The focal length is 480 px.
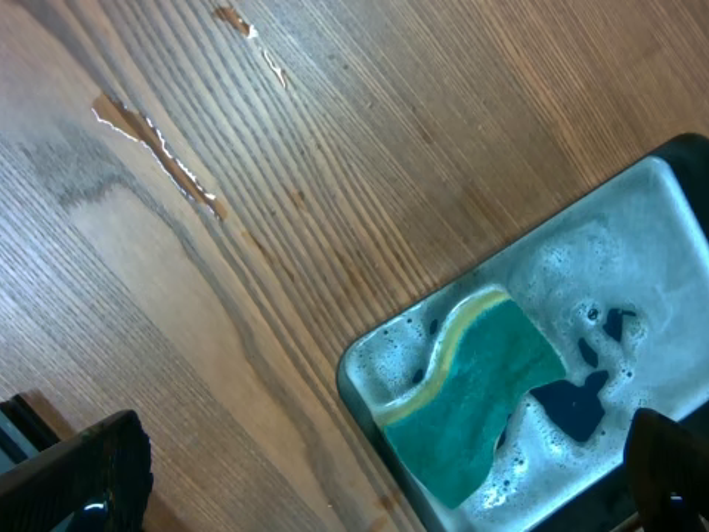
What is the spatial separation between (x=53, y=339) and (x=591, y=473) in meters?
0.348

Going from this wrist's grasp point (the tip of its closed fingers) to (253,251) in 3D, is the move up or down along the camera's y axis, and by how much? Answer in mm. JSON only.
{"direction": "up", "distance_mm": 42}

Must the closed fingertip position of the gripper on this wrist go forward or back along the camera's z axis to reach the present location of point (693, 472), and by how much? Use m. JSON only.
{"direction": "back", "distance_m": 0.024}

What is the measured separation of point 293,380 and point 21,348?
155 mm

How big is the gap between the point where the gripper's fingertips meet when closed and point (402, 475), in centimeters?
23.1

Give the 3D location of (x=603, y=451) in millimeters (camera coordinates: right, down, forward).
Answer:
(168, 125, 311)

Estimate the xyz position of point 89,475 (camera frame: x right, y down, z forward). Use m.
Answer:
(-0.043, 0.034, 0.081)

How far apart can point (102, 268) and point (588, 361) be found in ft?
1.011

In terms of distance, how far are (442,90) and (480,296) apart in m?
0.131

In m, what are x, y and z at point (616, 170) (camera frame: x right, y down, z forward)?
(0.176, -0.064, 0.309)

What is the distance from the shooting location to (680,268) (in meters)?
0.310

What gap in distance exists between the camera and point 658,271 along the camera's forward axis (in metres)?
0.309

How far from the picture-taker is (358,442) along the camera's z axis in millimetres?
302

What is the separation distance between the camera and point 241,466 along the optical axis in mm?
297

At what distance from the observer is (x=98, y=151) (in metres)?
0.285

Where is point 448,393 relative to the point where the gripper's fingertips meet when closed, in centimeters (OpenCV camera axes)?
(4.8, 3.9, 17.6)

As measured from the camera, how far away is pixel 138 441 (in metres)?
0.097

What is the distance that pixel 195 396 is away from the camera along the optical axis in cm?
29.4

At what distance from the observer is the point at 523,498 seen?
308 mm

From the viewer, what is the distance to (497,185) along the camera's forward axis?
0.996ft

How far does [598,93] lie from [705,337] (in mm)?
183

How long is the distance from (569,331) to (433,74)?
18.8cm
